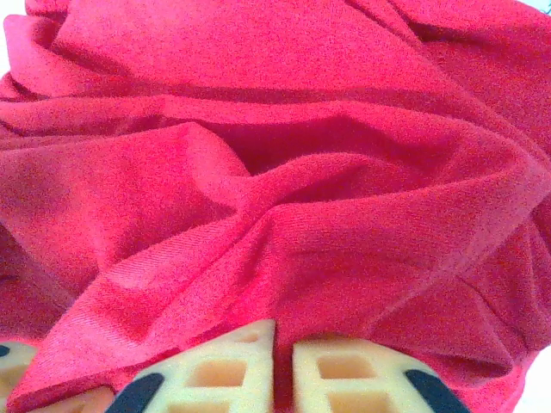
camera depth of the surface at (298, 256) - 0.091 metres
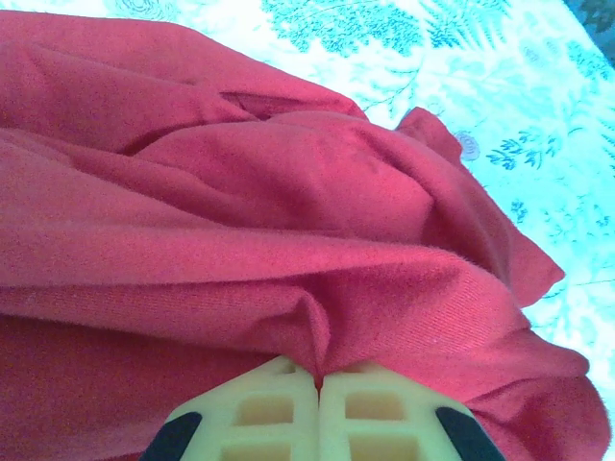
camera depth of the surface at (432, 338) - 0.081 metres
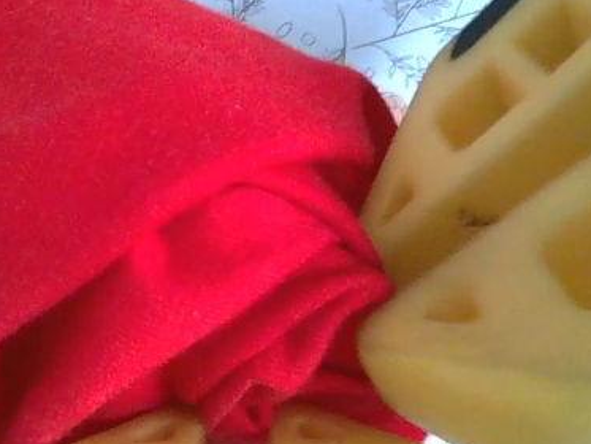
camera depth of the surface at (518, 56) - 0.076 metres
